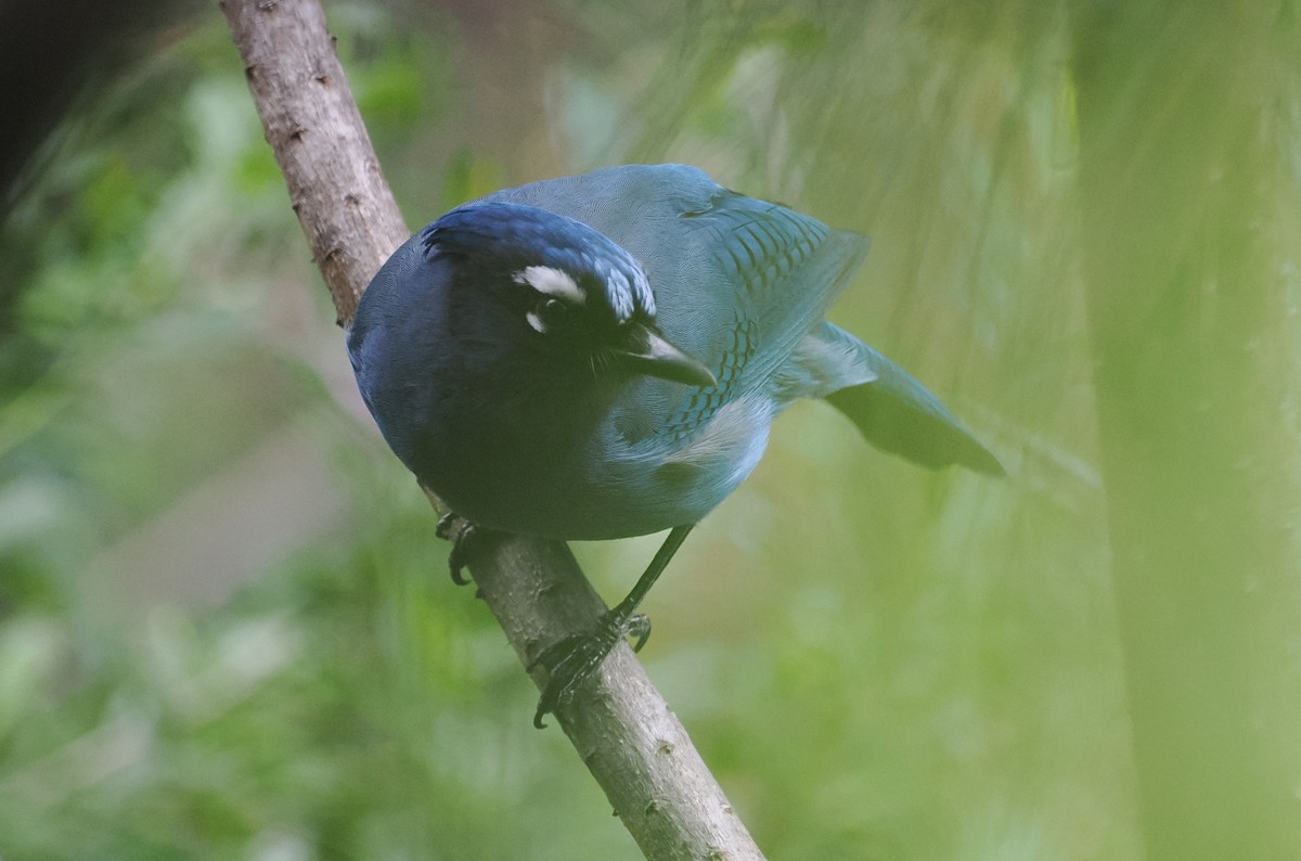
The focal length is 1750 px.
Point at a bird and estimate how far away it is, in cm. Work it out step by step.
Location: (622, 362)
Edge pixels: (357, 377), (918, 383)
Apparent size = √((918 − 357)² + (383 − 377)²) = 561 px
Physical size ≈ 12.8 cm
Depth = focal length × physical size ÷ apparent size = 1750 × 12.8 ÷ 561 = 39.9 cm
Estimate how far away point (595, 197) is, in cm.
43.7
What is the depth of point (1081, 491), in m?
0.28
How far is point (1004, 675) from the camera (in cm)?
27.7
